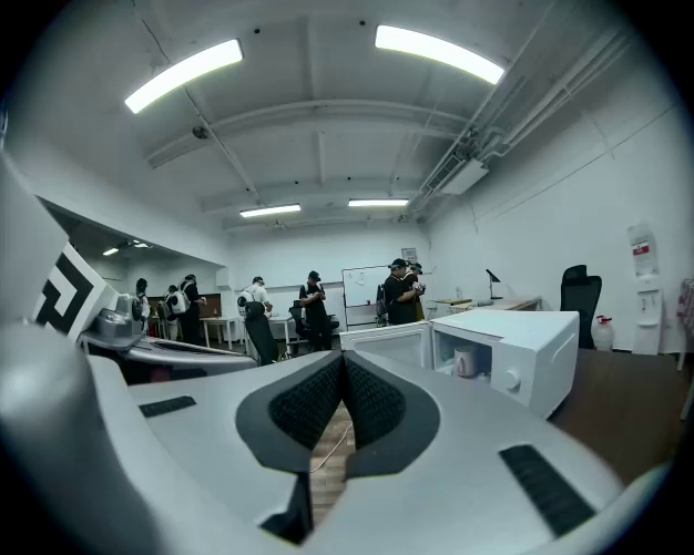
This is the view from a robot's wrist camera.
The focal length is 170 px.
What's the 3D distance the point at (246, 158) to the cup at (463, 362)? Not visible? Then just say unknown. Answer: 11.4 feet
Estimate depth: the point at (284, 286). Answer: 13.6 feet
